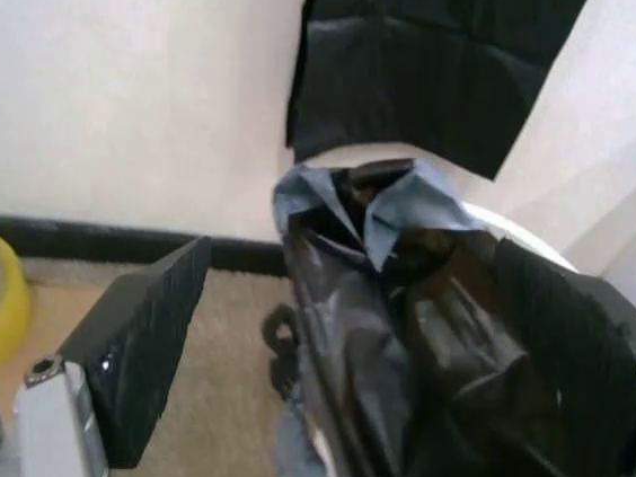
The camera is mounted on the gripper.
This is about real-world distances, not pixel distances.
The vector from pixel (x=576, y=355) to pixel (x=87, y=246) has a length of 56 cm.
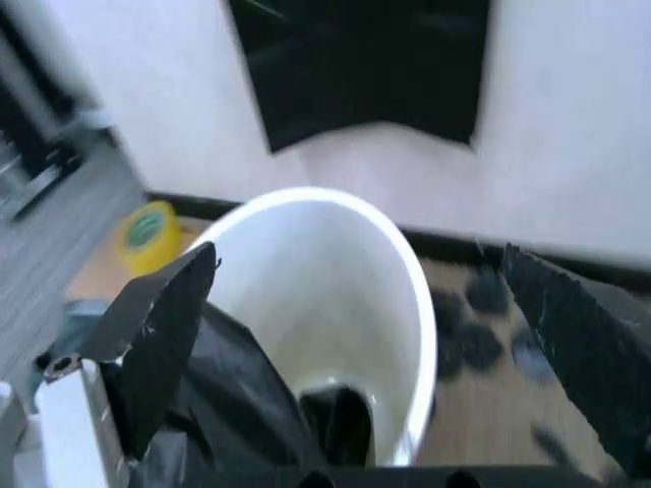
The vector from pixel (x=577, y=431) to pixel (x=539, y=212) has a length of 22 cm.
